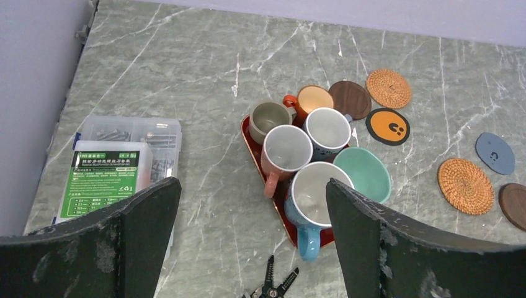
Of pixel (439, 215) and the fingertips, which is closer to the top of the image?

the fingertips

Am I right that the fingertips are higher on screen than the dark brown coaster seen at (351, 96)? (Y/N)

N

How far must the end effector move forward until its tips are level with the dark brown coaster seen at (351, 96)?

336 mm

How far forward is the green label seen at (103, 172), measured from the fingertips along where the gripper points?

98 mm

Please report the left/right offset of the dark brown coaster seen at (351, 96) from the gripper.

178 mm to the right

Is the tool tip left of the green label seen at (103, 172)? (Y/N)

N

